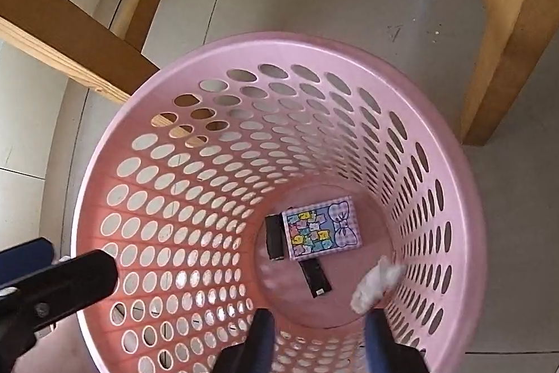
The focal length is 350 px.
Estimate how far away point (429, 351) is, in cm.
15.2
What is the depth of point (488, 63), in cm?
21.4
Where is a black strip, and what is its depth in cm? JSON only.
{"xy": [315, 281], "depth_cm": 36.9}
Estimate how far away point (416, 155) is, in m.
0.18
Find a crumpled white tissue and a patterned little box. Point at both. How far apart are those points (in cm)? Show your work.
Crumpled white tissue: pixel (377, 281), depth: about 34.0 cm
Patterned little box: pixel (324, 233), depth: about 34.7 cm
Difference across the image: about 7.2 cm
Depth difference = 34.7 - 34.0 = 0.7 cm
Straight-line distance = sqrt(difference across the image^2 + depth difference^2) = sqrt(7.2^2 + 0.7^2) = 7.2 cm
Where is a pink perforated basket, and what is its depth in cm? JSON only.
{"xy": [265, 45], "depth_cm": 17.1}
